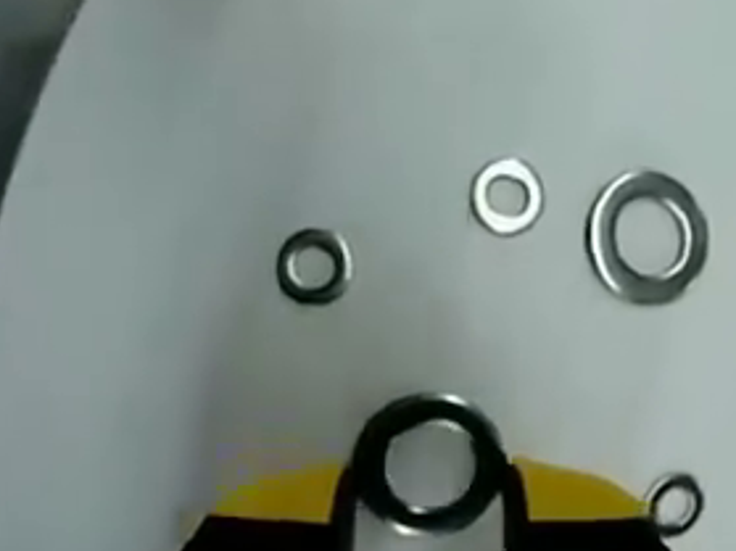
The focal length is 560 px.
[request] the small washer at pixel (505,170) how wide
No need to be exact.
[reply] 18 mm
